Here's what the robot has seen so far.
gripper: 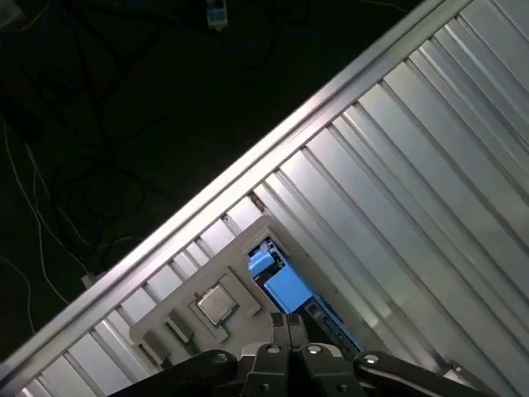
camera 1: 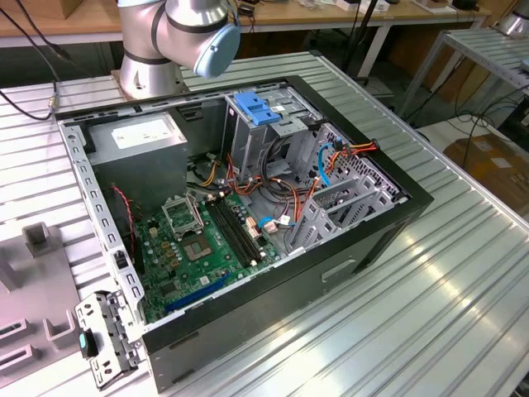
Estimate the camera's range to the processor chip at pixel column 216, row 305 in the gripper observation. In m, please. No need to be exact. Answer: 0.35 m
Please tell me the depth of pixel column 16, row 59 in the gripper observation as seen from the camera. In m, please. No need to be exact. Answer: 1.20 m
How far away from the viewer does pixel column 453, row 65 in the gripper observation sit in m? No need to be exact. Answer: 0.38 m
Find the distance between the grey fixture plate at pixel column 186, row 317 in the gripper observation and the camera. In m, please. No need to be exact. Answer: 0.36 m
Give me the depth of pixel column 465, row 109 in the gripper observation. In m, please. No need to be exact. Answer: 0.38 m
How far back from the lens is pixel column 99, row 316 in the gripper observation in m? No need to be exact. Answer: 0.37 m
